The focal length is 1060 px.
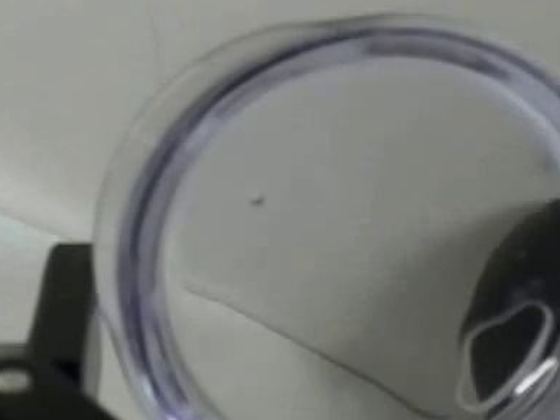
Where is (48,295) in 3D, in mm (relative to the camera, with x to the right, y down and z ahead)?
(-31, 11, 139)

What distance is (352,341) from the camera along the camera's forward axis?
34.0cm

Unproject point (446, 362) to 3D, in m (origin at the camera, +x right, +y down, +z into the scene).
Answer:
(0.052, 0.048, 0.345)

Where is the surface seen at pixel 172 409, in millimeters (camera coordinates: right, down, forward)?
(-16, 30, 160)

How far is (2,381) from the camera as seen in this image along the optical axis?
0.115 m

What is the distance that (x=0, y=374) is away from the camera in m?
0.116

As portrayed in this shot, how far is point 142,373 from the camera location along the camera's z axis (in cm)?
15.9

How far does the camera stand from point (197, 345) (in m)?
0.334

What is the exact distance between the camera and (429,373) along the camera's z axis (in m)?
0.346

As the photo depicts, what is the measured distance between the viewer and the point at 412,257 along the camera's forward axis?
328 millimetres

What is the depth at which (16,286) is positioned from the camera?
0.321 m

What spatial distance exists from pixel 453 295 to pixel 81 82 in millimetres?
131

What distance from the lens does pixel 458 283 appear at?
0.332 metres

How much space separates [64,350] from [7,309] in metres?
0.208
